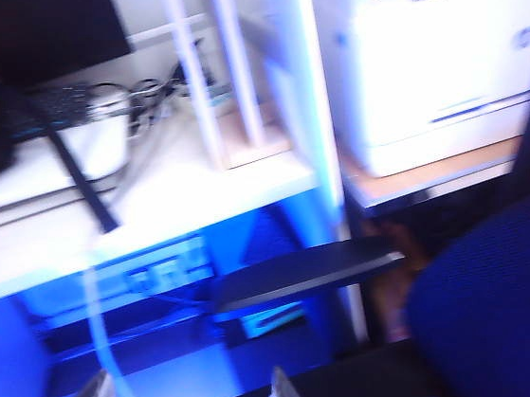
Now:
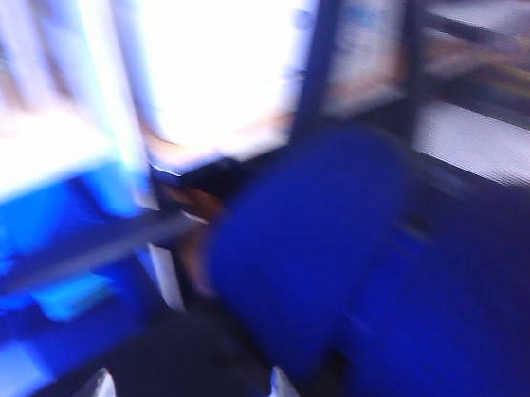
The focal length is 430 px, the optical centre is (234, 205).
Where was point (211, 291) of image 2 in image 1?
[408, 336]
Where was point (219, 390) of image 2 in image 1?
out of view
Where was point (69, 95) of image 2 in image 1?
[283, 130]
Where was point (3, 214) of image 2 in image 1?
[211, 230]
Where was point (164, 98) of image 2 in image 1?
[372, 131]
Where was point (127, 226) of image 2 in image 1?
[325, 256]
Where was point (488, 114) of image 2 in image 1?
out of view
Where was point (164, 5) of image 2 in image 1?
[381, 40]
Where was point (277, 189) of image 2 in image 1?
[505, 235]
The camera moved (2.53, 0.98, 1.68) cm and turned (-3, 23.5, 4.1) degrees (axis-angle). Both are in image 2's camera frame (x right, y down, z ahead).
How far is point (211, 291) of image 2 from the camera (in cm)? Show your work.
In image 1: (408, 336)
Lens distortion: small
Corrected for the turn = (408, 336) rotated by (3, -23.5, -4.1) degrees = (229, 297)
Shift in x = 229 - 211 = 18 px
Pixels from centre = 229 - 234 = -5 px
Depth = (focal length * move right - pixels from centre * move ahead) / shift = (430 * 2.53 - (-5) * 1.68) / 18 = (1087.9 - (-8.4)) / 18 = 1096.3 / 18 = 60.9 cm
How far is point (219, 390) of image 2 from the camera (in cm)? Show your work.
In image 1: out of view, so can't triangulate
Depth ~ 57.2 cm
